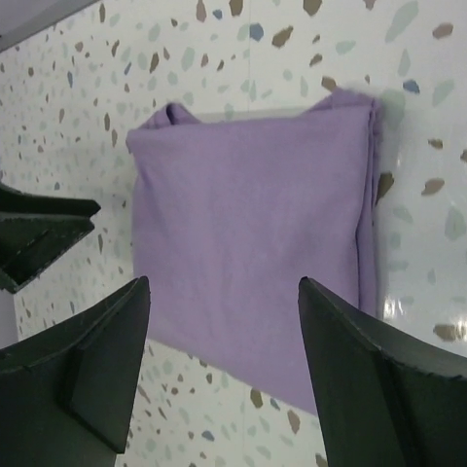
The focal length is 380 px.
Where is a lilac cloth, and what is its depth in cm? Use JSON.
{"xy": [250, 206], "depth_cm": 29.2}
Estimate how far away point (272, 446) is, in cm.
34.8
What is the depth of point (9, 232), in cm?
31.1
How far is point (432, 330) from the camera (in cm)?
24.2
